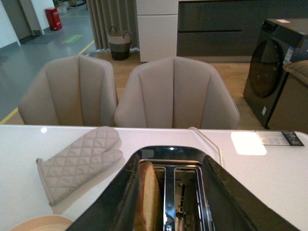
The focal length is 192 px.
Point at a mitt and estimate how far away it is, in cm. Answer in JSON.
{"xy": [77, 161], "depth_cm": 54.1}
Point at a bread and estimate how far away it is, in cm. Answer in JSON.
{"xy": [147, 197], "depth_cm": 25.3}
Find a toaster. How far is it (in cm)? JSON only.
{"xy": [169, 152], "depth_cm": 35.2}
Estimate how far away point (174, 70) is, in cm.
83.4
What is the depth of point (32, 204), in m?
0.471
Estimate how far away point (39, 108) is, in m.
0.879
